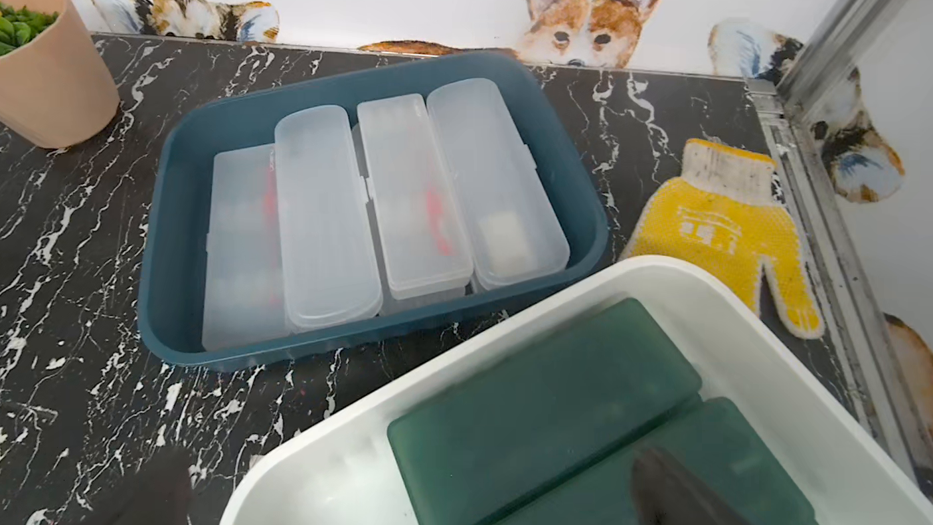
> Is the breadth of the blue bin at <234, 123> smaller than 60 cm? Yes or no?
yes
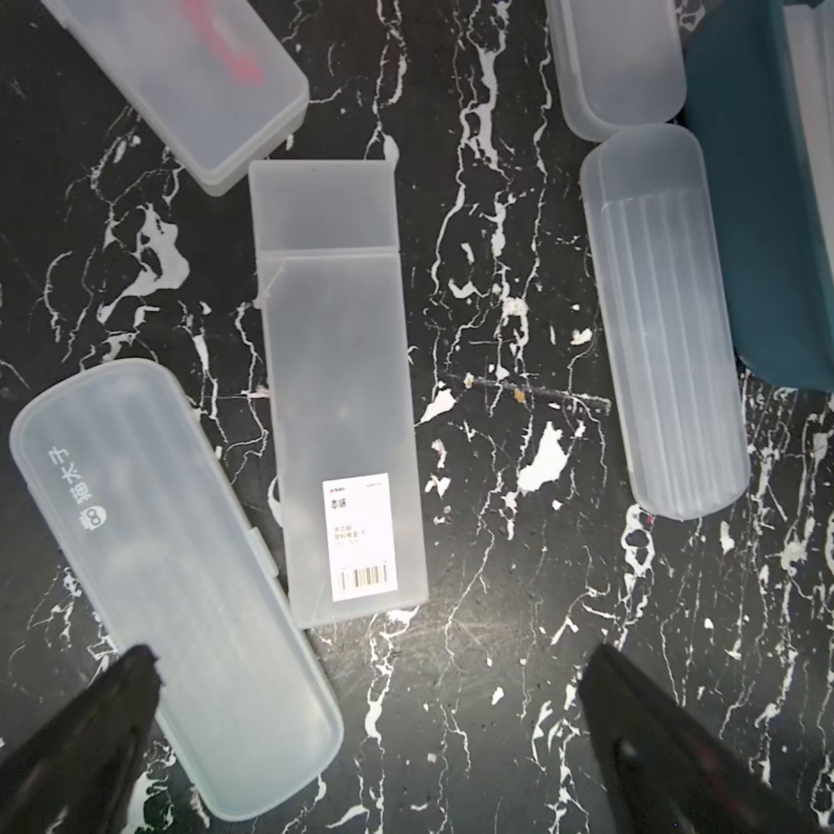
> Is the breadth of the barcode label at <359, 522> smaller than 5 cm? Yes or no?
yes
